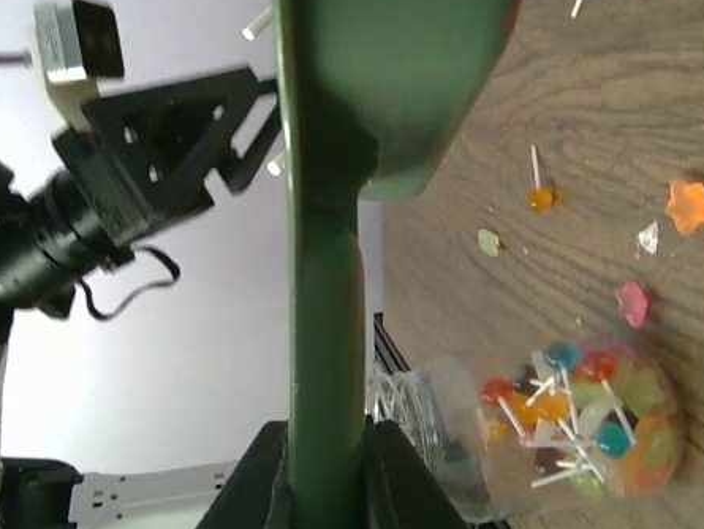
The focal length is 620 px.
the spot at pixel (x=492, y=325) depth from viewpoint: 0.472m
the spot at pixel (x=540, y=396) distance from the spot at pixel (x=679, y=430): 0.057m
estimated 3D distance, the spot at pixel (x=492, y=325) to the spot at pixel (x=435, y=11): 0.420m
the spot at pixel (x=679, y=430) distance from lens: 0.272m
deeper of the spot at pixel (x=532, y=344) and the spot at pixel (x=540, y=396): the spot at pixel (x=532, y=344)
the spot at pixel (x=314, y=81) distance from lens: 0.076m
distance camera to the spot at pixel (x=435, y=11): 0.070m
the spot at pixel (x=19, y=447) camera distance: 0.838m
